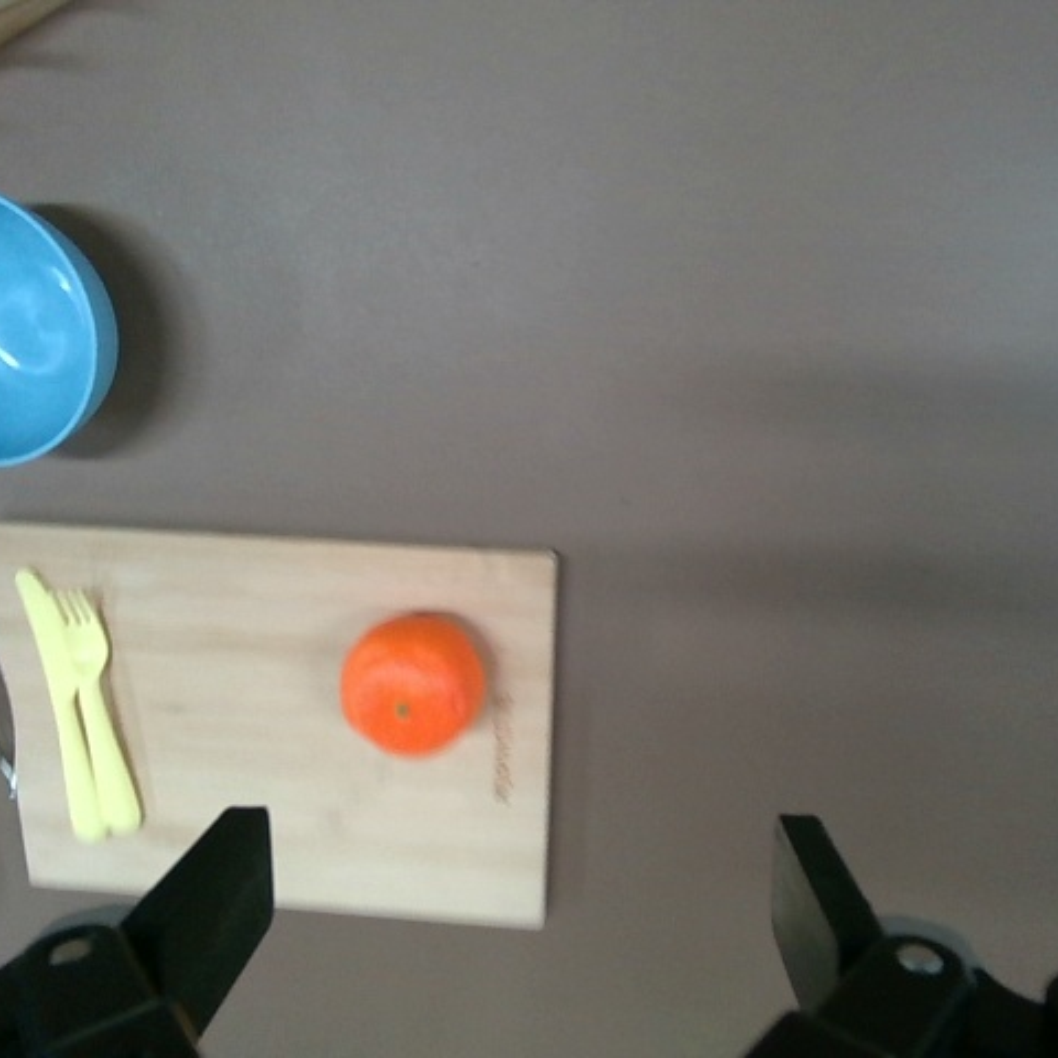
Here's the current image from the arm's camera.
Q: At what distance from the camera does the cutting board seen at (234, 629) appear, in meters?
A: about 0.490 meters
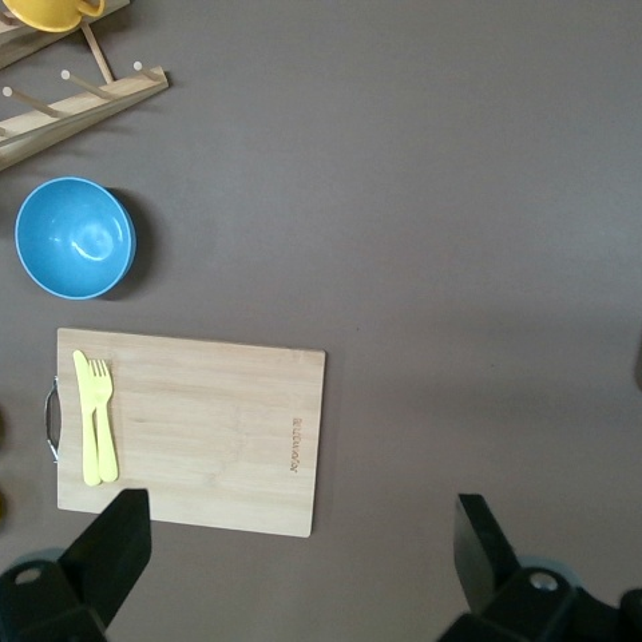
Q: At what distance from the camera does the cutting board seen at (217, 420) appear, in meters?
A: about 0.639 meters
